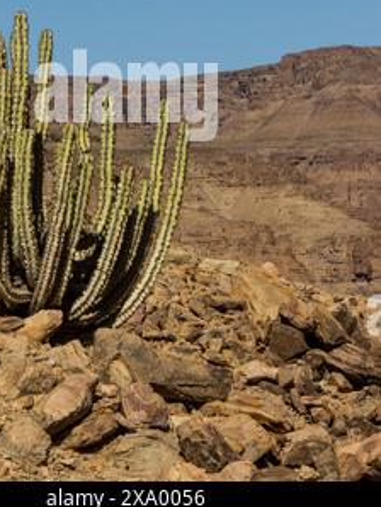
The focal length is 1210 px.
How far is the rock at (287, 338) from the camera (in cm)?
850.0
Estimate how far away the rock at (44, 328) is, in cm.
740.2
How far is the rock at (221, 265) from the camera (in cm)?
1045.3
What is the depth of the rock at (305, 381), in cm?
797.3
